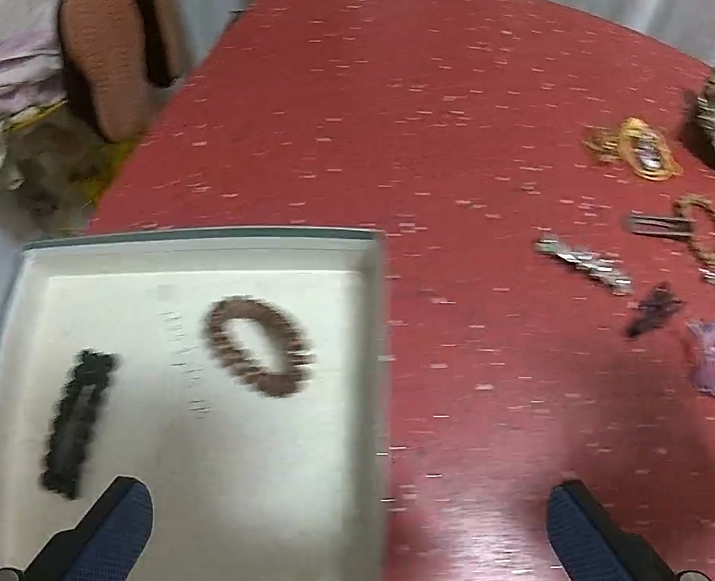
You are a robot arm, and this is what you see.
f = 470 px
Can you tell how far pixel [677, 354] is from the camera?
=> Looks like 9.4 inches.
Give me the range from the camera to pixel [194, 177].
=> 11.6 inches or so.
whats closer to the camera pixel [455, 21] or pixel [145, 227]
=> Closer: pixel [145, 227]
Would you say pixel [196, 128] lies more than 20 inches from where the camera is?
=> no
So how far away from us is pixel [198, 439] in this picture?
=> Estimated at 8.4 inches.
